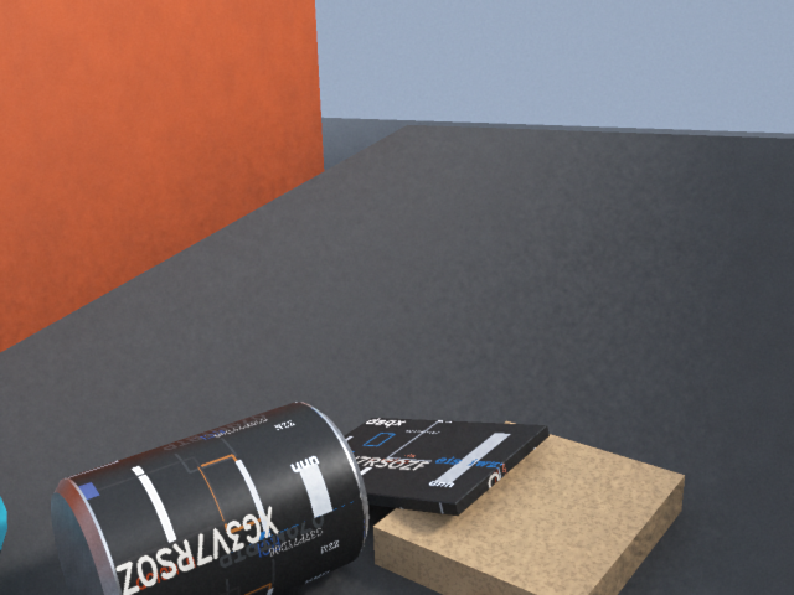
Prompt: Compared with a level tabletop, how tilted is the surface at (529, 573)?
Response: 0 deg.

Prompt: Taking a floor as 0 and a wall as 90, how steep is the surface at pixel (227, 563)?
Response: 79 deg.

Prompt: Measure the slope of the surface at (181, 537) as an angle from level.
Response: 56 deg.

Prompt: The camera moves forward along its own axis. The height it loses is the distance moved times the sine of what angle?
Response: 21 deg.

